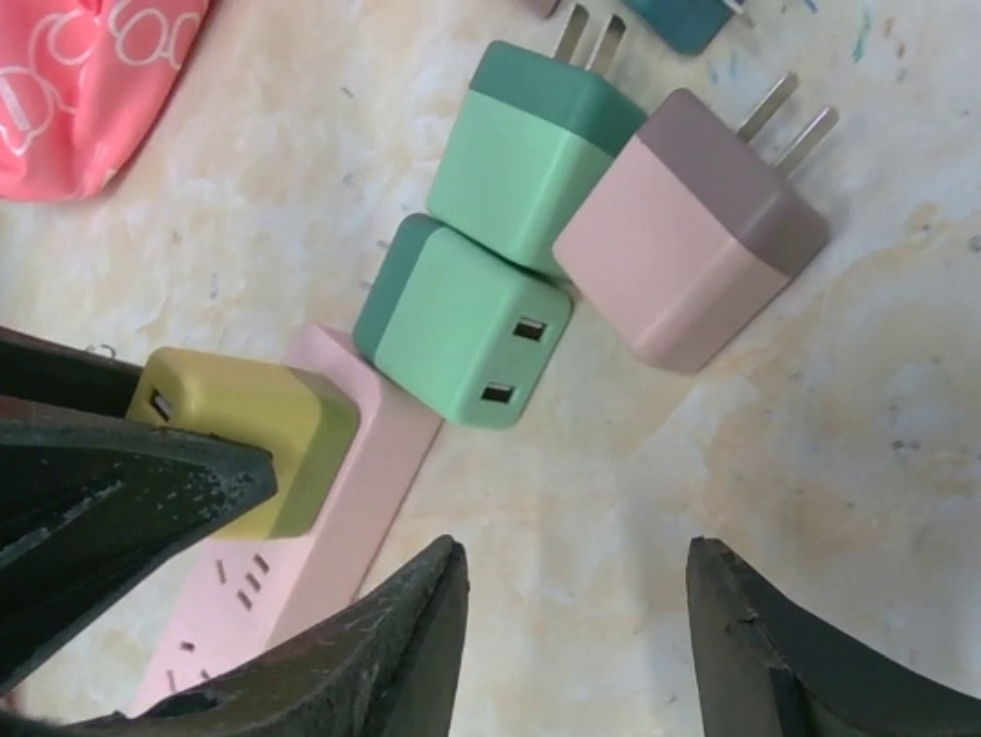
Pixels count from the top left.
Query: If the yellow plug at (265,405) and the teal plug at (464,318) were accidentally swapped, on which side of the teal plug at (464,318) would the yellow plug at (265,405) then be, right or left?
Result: right
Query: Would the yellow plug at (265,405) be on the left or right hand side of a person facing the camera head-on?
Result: right
